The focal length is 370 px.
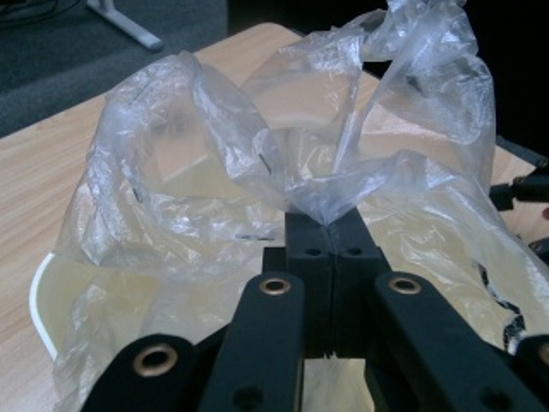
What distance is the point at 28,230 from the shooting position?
302 millimetres

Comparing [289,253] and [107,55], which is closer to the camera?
[289,253]

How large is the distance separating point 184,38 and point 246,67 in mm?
1408

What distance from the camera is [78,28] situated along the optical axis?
5.382 ft

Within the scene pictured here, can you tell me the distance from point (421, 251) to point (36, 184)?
0.331 metres

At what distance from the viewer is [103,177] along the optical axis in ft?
0.480

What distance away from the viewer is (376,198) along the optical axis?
0.425 feet

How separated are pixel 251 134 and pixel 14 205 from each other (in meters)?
0.277

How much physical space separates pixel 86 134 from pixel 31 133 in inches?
2.01

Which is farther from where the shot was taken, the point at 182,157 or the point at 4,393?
the point at 4,393

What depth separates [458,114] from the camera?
0.143 meters

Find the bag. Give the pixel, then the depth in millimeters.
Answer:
(319, 146), 137 millimeters

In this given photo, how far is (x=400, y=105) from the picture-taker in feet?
0.488

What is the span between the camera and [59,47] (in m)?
1.543

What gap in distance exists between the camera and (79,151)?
1.173 ft

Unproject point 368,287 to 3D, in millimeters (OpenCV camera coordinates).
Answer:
(20, 17, 80)

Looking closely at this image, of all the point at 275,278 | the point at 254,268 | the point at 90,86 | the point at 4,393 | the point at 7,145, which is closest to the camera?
the point at 275,278

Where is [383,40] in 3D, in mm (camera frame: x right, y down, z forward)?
(44, -67, 148)
